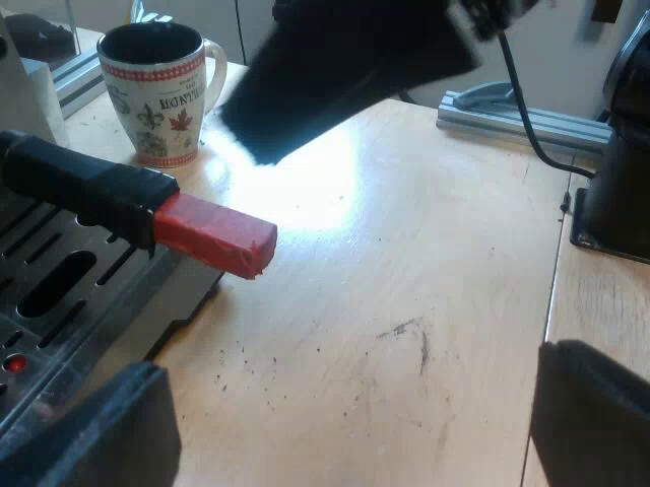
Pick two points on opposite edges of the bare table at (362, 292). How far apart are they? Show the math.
Physical span ~ 23.3 cm
Edges: (220, 292), (550, 293)
Span in the image = sqrt((550 - 220)**2 + (293 - 292)**2) = 330 px
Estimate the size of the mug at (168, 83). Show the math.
Physical span ~ 11.7 cm
Edges: (153, 21), (187, 161)
Span in the image = sqrt((187 - 153)**2 + (161 - 21)**2) = 144 px
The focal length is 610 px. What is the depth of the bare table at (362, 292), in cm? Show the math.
Depth = focal length * physical span / span in the image = 610 * 23.3 / 330 = 43.1 cm
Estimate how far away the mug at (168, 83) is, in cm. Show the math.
Depth = focal length * physical span / span in the image = 610 * 11.7 / 144 = 49.6 cm
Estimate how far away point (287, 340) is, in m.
0.40
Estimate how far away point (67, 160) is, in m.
0.26
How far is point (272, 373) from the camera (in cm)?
37.5
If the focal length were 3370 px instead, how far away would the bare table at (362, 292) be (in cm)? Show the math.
Depth = focal length * physical span / span in the image = 3370 * 23.3 / 330 = 237.9 cm
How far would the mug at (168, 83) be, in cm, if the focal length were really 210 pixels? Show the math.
Depth = focal length * physical span / span in the image = 210 * 11.7 / 144 = 17.1 cm
